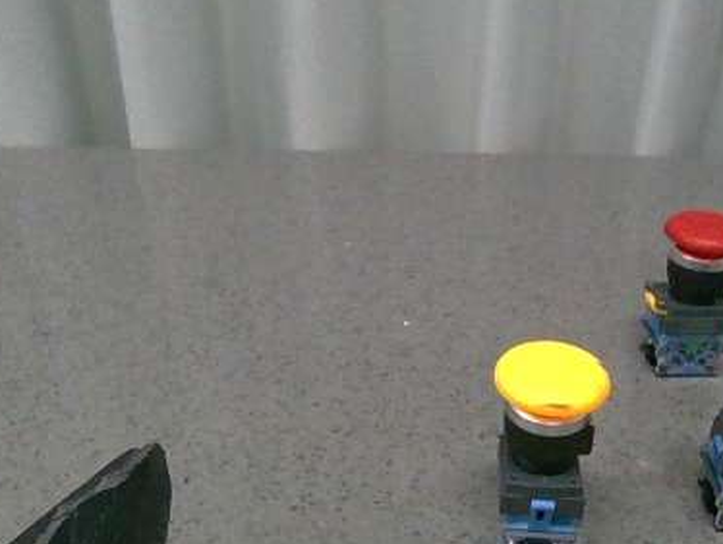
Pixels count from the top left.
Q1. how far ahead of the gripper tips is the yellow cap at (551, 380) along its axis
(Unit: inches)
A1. 5 inches

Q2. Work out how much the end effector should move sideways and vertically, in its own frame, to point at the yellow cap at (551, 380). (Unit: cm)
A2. Right by 4 centimeters, down by 8 centimeters

